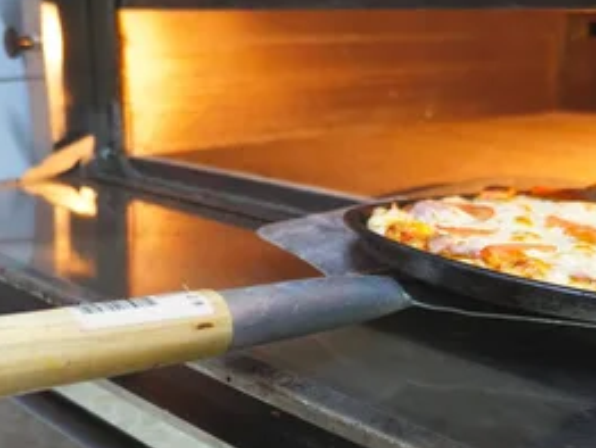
**Is the metal shaft of peel at a shallower depth than the spot at (78, 344)?
Options: No | Yes**
No

**Next: the white label on handle or the spot at (44, 67), which is closer to the camera?
Options: the spot at (44, 67) | the white label on handle**
the white label on handle

**Need the camera-distance difference: the spot at (228, 405) minus the spot at (98, 324).
Options: 11.2 inches | 5.5 inches**
5.5 inches

